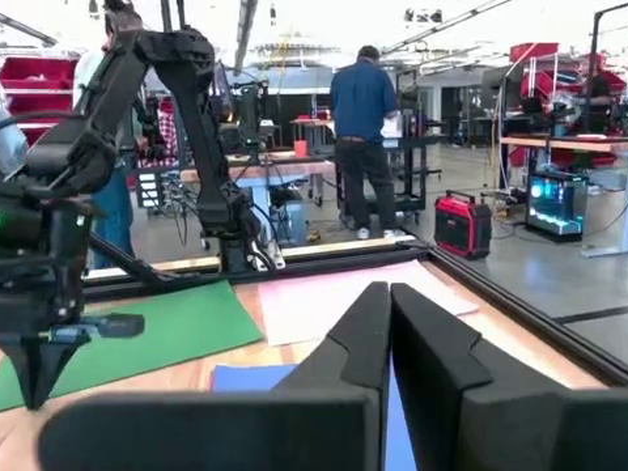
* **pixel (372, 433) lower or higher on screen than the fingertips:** lower
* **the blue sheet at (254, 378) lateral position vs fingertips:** left 0.120 metres
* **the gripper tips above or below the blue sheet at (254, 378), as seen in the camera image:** above
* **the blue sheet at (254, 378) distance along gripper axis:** 0.293 metres
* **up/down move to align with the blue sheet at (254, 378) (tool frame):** down 0.264 metres
